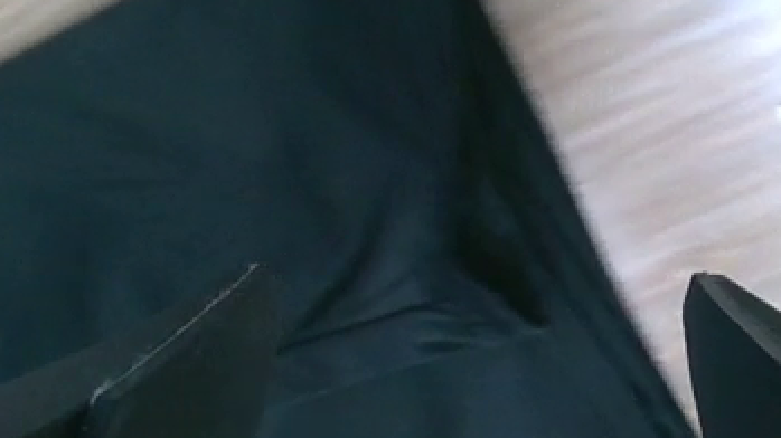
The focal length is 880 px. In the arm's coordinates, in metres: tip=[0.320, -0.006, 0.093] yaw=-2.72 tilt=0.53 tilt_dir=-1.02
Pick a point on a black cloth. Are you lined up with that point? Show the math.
Black cloth: pixel (300, 106)
Spot straight below the gripper: (503, 149)
Gap right in the image ≈ -0.051 m
Gap up in the image ≈ 0.011 m
Image right, in the arm's axes = (cos(yaw), sin(yaw)) = (cos(-2.72), sin(-2.72)) = (-0.912, -0.409)
Image up, in the arm's axes = (-sin(yaw), cos(yaw)) = (0.409, -0.912)
Move = gap right × image right + gap up × image up = -0.051 × (-0.912, -0.409) + 0.011 × (0.409, -0.912) = (0.051, 0.011) m
Goal = tip + move = (0.320, -0.006) + (0.051, 0.011) = (0.371, 0.005) m
Distance to move = √(0.051² + 0.011²) = 0.052 m
Lined up (within 0.02 m)? 0.052 ≥ 0.02, so no
